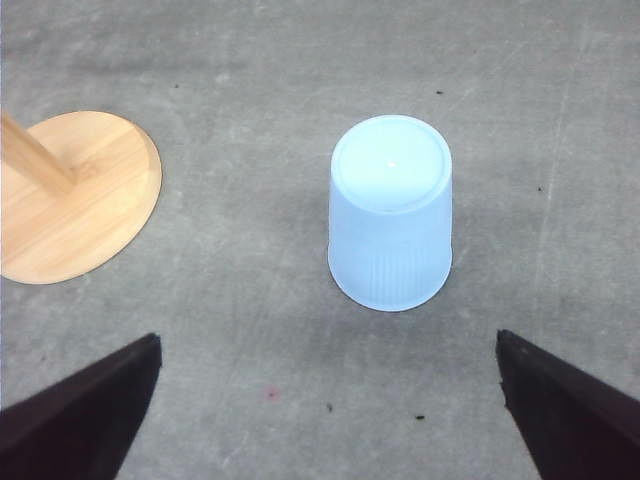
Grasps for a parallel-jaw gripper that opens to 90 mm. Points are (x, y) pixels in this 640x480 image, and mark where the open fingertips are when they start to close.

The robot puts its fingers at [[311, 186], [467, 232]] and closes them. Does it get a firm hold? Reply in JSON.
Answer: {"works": true}

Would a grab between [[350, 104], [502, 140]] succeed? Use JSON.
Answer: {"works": false, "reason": "misses"}

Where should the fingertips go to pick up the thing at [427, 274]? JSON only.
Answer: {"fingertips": [[312, 206], [466, 211]]}

